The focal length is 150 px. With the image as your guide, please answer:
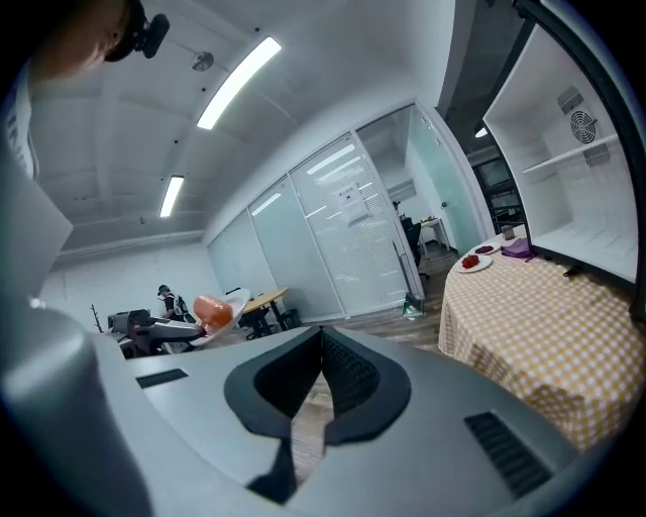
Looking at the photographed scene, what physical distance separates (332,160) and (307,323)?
2.357m

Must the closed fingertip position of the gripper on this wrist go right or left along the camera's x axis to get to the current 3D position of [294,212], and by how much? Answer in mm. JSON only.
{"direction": "left", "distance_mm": 401}

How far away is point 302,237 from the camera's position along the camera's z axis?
2.092 meters

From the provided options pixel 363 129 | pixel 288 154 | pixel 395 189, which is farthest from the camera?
pixel 395 189

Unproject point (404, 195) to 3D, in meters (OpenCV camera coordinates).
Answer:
(1.993, -1.502, 3.396)

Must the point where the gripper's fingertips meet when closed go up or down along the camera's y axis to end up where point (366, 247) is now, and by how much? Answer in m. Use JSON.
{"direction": "up", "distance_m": 0.149}

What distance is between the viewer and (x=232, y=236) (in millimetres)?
2797

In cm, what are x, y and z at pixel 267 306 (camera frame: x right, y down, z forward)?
(-90.0, 81.7, 234.6)

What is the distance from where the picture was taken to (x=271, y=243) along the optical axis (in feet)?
7.764

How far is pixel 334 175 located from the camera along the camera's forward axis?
1724mm

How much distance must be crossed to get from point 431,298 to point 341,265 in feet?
3.771

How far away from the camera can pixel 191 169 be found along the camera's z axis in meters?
2.048

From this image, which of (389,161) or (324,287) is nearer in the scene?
(324,287)

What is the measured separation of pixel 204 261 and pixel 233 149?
276.7cm

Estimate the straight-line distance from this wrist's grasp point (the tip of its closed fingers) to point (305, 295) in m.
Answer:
2.254

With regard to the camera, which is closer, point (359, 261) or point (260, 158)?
point (359, 261)

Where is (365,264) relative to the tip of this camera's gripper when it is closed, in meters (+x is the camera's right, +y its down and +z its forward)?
(0.509, 0.041, 1.675)

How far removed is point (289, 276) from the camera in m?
2.336

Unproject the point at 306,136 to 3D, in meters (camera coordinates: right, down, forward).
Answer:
(-0.231, -1.607, 1.757)

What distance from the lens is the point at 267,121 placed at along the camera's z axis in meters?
1.886

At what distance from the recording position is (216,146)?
1.939m

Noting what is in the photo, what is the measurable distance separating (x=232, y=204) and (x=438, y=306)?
3.559m

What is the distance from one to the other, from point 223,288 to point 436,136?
4.797 metres

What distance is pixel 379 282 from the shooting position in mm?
1753

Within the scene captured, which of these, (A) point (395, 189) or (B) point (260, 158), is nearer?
(B) point (260, 158)

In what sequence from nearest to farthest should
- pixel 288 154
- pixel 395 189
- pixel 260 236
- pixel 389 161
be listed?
pixel 288 154 → pixel 260 236 → pixel 389 161 → pixel 395 189

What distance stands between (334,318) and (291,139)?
265.0 cm
